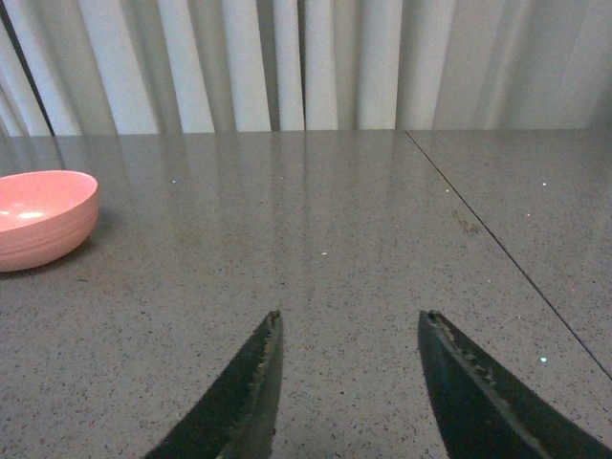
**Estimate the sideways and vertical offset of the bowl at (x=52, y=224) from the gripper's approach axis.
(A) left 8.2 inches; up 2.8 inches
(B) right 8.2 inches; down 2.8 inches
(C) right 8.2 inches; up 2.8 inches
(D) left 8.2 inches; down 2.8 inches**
(D)

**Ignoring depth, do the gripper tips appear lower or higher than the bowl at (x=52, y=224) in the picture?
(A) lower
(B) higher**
(A)

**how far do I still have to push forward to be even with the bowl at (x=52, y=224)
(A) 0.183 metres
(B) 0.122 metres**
(A)

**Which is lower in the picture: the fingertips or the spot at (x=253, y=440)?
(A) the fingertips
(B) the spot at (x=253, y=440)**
(B)

